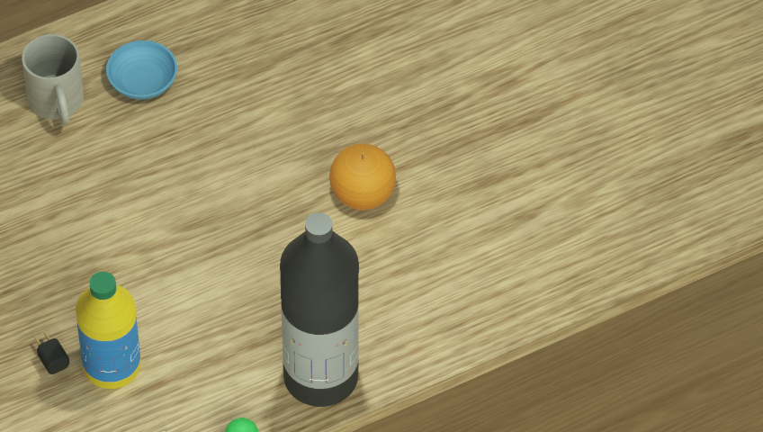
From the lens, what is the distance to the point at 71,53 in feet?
13.189

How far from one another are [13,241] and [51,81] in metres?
0.203

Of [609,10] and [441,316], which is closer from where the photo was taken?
[441,316]

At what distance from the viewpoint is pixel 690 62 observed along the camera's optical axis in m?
4.095

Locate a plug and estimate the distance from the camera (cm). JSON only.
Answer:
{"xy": [52, 355], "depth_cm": 380.9}

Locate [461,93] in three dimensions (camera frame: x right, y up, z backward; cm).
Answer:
(9.9, 15.3, -406.5)

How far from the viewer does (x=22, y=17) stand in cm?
505.1

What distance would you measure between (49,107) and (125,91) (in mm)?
100

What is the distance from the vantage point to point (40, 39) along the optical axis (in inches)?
157.75

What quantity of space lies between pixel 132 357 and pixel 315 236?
13.34 inches

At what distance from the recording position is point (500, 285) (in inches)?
153.57

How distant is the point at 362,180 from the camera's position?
3.905 metres

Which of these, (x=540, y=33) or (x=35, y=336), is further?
(x=540, y=33)

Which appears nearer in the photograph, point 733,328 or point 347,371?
point 347,371

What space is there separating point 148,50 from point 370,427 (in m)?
0.798

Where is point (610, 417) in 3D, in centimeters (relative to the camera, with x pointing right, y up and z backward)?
(32.6, -28.6, -464.7)

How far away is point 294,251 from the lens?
3608 mm

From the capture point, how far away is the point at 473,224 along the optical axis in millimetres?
3951

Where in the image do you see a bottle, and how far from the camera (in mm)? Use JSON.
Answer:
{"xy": [108, 333], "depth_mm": 3716}
